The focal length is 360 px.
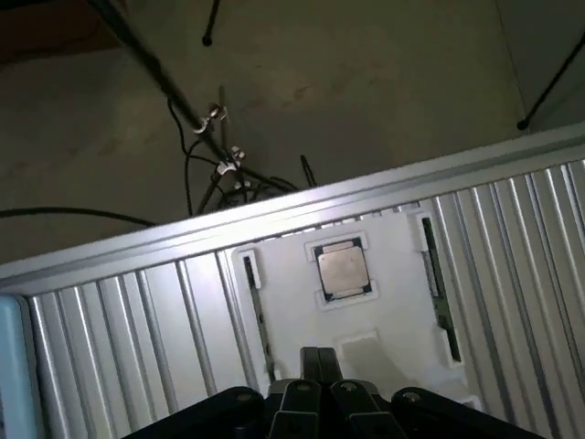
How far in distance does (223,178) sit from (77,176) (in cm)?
54.8

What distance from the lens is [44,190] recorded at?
3.926 ft

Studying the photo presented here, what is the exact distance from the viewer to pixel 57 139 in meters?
1.214

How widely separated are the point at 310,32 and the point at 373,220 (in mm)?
1129

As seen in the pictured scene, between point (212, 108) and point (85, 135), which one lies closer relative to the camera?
point (212, 108)

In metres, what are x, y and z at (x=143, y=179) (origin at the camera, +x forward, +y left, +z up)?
(1.205, 0.497, 0.148)

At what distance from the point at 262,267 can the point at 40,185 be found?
3.920ft

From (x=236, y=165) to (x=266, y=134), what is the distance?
438mm

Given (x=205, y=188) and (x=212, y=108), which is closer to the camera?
(x=212, y=108)

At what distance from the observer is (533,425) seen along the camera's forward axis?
352mm

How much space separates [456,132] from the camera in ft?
4.057

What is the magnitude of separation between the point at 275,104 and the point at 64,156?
2.424 feet

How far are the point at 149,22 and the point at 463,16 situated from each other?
1119 mm

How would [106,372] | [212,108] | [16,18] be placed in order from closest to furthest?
[106,372] < [212,108] < [16,18]

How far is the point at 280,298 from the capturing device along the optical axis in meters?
0.343

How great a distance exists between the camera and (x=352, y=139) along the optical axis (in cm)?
122.5

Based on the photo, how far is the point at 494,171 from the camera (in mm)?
361

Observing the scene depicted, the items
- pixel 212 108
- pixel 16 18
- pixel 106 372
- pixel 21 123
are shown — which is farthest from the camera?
pixel 21 123

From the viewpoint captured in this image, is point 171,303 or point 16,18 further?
point 16,18

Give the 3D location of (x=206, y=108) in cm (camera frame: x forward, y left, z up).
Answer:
(122.6, 29.3, 39.4)

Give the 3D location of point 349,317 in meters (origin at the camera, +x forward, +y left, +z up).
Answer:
(0.343, -0.055, -0.090)

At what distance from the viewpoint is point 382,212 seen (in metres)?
0.356

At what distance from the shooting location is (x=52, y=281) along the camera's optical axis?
34.2 centimetres
